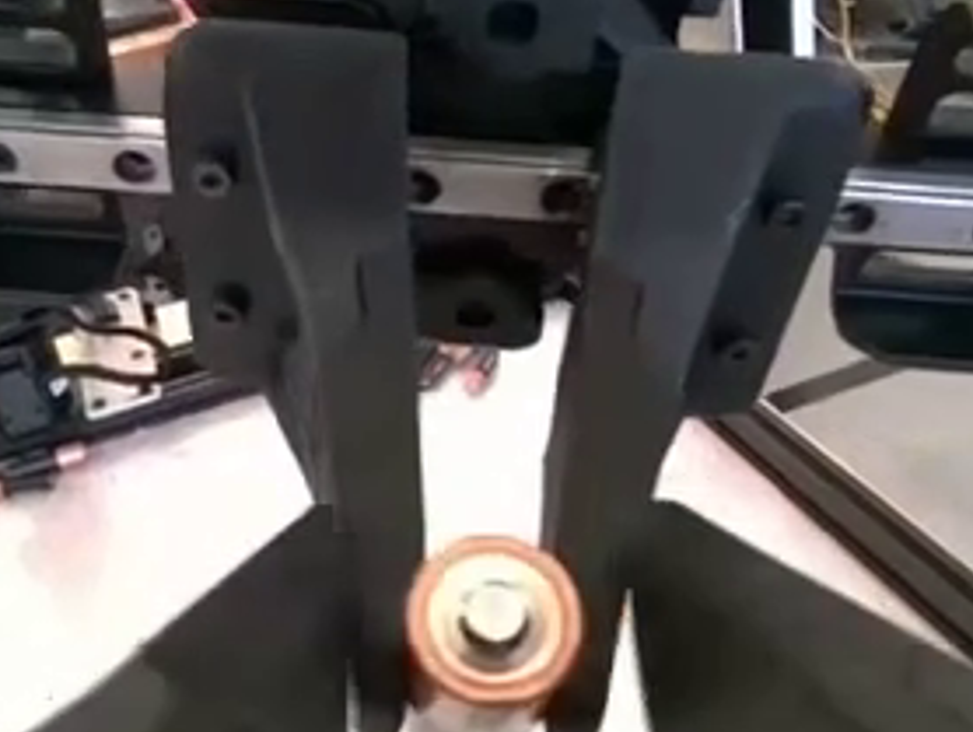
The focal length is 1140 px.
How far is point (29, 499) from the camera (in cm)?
69.7
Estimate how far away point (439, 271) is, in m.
0.179
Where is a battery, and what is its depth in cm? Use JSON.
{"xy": [495, 611], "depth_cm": 9.5}
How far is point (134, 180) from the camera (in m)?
0.166
